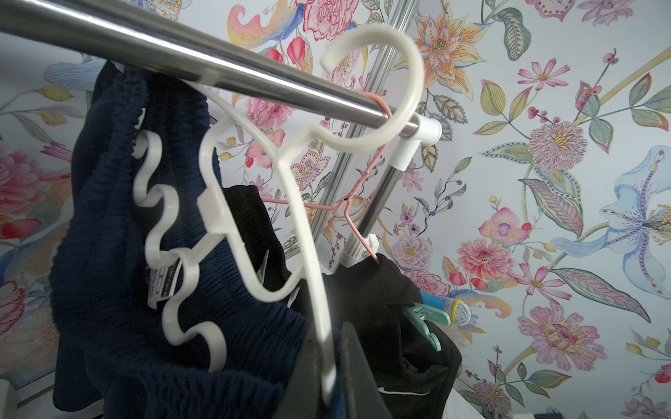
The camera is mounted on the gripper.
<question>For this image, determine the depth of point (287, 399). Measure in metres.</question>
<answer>0.061 metres</answer>
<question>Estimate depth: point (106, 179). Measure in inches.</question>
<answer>5.2 inches</answer>
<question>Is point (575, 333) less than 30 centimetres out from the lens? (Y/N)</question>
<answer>N</answer>
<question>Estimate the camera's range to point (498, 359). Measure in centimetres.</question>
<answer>63.7 centimetres</answer>
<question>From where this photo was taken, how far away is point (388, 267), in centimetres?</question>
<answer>24.7 centimetres</answer>
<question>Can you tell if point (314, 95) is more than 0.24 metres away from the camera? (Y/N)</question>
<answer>N</answer>
